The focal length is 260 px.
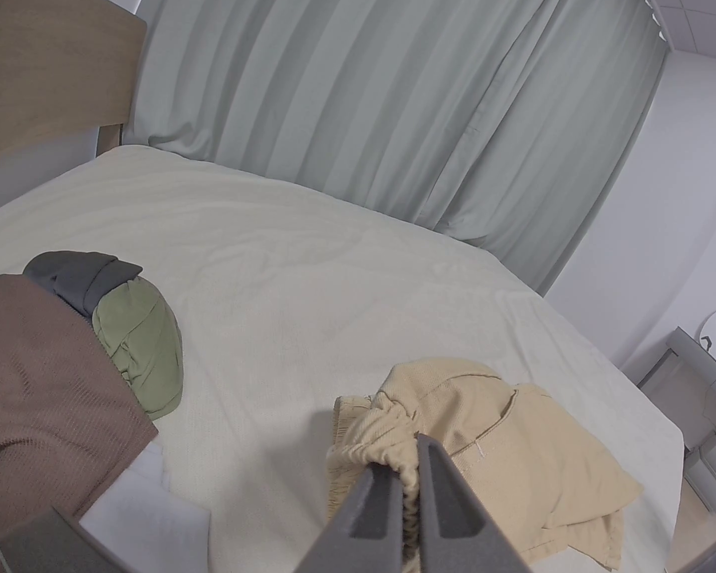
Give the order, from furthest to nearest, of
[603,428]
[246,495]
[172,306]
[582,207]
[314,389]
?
[582,207], [603,428], [172,306], [314,389], [246,495]

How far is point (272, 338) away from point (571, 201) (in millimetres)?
1987

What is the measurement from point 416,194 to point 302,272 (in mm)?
990

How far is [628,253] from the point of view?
4.022ft

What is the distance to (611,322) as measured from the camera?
1.309 metres

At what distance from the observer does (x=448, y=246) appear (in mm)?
1152

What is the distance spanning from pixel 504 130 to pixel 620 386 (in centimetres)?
128.3

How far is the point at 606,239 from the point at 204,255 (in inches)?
90.50

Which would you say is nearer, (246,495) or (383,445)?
(383,445)

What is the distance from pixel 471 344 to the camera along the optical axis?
0.452 meters

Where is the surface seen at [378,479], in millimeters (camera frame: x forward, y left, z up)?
(61, -4, -54)

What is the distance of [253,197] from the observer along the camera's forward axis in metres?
0.724

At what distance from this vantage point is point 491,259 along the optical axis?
1338 millimetres

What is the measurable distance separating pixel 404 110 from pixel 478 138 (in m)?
0.385

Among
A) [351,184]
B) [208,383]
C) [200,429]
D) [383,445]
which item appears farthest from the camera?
[351,184]

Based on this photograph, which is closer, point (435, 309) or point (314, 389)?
point (314, 389)

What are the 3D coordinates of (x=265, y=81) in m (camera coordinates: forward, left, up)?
(0.837, 0.382, 0.777)

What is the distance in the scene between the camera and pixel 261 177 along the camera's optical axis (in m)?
0.961

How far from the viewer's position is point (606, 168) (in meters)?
1.241

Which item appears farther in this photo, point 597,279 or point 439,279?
point 597,279

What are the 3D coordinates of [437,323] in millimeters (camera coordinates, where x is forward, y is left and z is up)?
(475, -151, -71)

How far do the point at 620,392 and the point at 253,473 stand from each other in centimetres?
94.0

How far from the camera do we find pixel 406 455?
6.6 cm
